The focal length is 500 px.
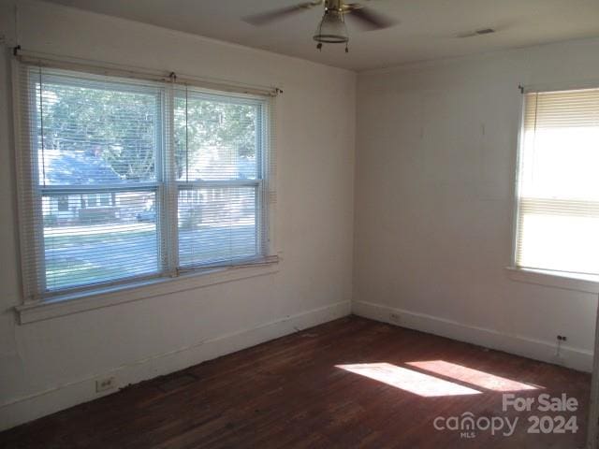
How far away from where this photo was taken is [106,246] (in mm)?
3375

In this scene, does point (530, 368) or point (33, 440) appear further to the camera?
point (530, 368)

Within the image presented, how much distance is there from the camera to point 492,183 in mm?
4266

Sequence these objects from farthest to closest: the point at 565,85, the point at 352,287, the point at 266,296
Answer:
the point at 352,287 → the point at 266,296 → the point at 565,85

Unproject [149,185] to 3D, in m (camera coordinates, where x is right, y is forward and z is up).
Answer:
(-1.08, 3.59, 0.28)

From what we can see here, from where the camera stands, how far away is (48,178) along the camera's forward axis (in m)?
3.08

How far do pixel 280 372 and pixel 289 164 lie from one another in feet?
6.03

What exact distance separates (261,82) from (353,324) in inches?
98.0

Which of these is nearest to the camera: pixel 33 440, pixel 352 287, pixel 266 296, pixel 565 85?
pixel 33 440

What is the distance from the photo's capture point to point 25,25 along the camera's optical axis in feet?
9.52

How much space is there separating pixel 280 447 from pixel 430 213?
8.76 feet

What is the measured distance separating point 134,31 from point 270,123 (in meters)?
1.34

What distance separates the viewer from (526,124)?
4.05m

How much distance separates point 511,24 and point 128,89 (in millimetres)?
2610

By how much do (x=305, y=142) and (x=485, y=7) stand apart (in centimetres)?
209

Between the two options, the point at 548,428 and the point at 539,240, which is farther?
the point at 539,240

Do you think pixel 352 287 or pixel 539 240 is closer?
pixel 539 240

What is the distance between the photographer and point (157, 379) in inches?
144

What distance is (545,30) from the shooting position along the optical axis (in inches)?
137

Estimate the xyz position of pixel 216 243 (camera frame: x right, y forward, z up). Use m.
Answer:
(-0.68, 4.08, -0.16)

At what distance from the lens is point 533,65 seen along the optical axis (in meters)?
3.97

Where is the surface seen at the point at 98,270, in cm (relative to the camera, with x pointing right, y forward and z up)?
(-135, 336, -31)

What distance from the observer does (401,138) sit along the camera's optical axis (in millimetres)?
4840
